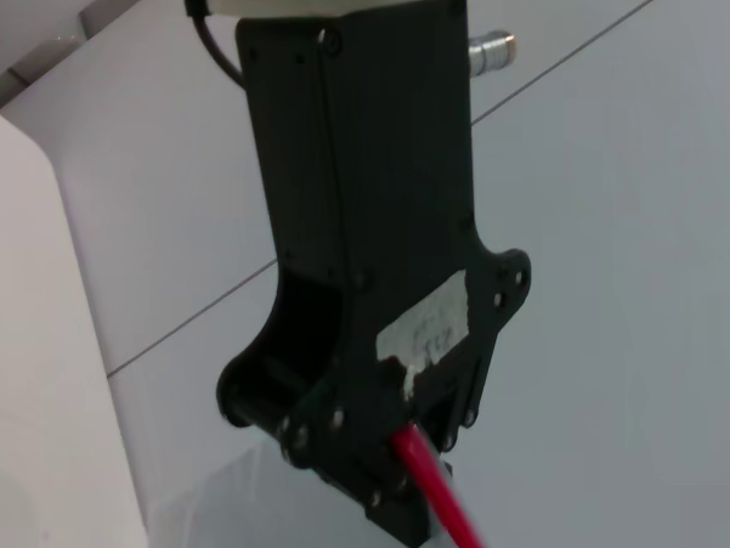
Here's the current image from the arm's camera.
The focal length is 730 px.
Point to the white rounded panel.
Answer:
(29, 348)
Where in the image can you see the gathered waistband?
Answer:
Can't see any gathered waistband
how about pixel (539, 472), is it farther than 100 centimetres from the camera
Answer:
No
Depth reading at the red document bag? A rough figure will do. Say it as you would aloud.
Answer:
Not visible
